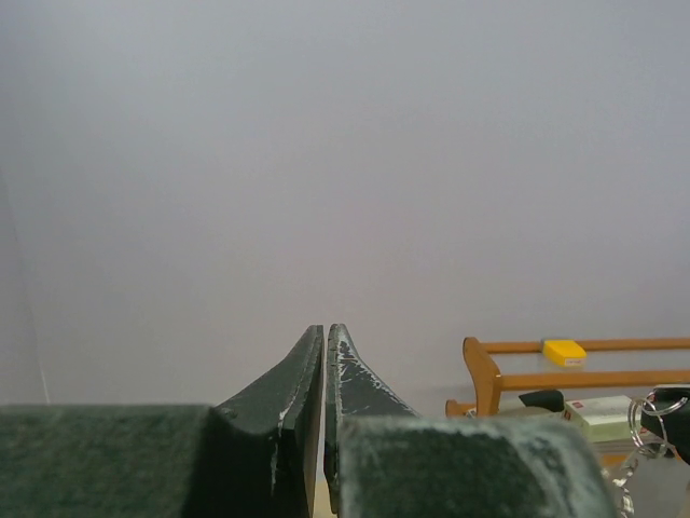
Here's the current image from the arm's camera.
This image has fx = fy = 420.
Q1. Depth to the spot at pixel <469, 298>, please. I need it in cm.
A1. 70.1

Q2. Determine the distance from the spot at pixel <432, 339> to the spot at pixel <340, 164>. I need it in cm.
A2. 33.1

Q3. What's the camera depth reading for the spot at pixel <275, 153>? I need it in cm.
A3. 61.4

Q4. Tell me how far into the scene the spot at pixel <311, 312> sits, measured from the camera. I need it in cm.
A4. 68.7

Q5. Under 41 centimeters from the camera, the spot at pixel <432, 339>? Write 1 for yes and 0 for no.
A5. 0

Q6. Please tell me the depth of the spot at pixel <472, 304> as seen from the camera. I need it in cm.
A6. 70.5

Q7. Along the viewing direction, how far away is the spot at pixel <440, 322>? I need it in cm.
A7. 70.9

